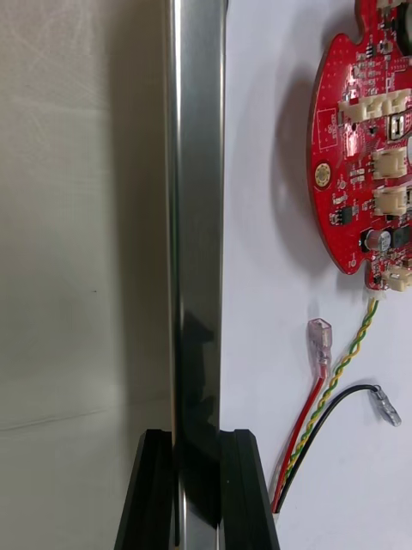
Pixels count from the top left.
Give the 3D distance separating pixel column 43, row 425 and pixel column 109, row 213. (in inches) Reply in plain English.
The distance is about 2.9 inches.
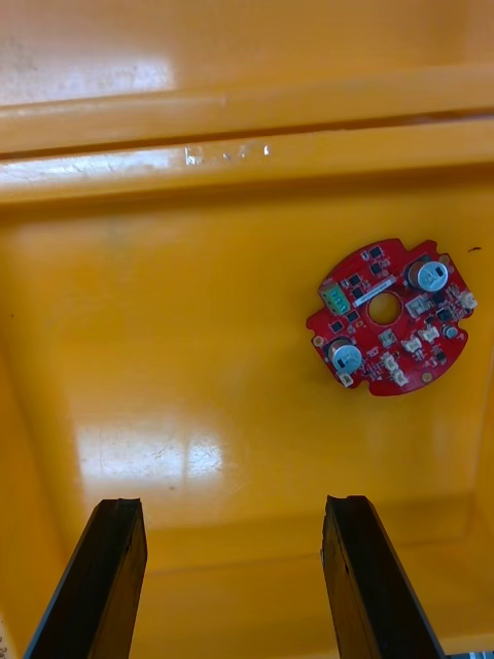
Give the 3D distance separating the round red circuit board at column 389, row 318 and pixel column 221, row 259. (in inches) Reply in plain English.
The distance is about 4.1 inches.
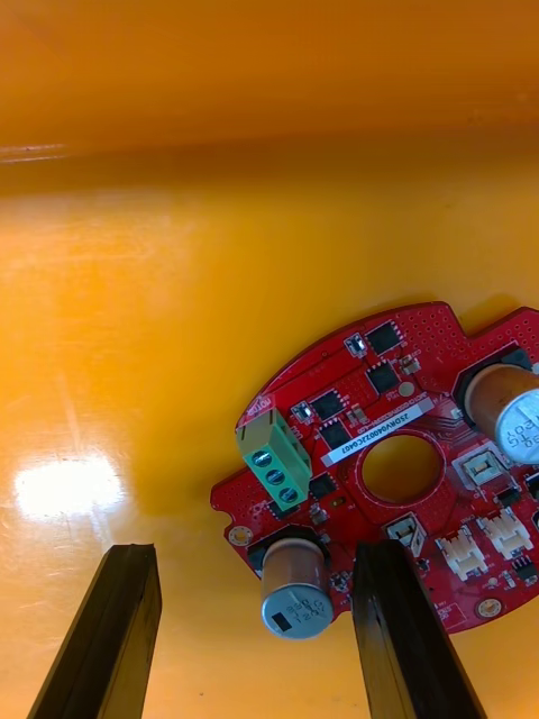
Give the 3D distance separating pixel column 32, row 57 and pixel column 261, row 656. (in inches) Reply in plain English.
The distance is about 6.6 inches.
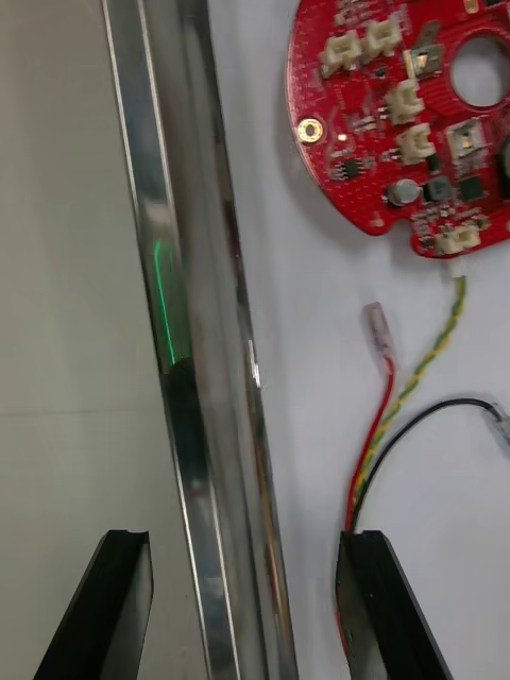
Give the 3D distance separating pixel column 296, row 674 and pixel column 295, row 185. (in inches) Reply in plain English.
The distance is about 7.3 inches.
